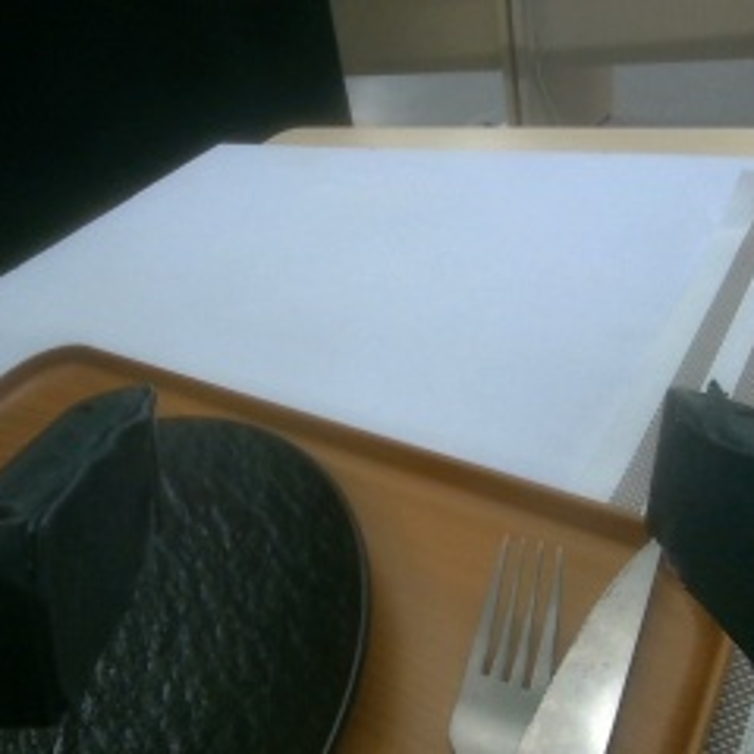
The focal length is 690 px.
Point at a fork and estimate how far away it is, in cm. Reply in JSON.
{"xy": [501, 661], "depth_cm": 19.7}
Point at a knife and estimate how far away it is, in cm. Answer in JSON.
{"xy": [601, 645], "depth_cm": 18.9}
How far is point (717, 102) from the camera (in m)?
1.460
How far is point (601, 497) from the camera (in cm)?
24.3
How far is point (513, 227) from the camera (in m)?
0.415
